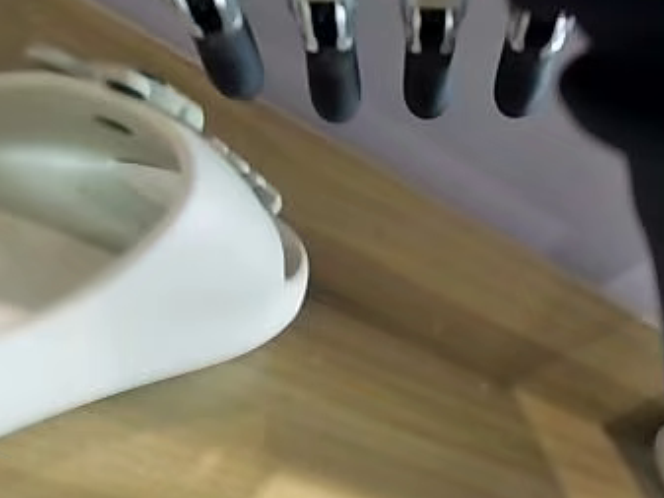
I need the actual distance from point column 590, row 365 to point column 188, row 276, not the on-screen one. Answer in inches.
~14.3 inches

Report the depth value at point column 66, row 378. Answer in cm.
~16.6 centimetres

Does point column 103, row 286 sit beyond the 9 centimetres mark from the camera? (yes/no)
Yes

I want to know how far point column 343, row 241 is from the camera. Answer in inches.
~15.1 inches

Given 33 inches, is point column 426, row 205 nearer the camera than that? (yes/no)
Yes

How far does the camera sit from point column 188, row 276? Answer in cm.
~19.3 centimetres

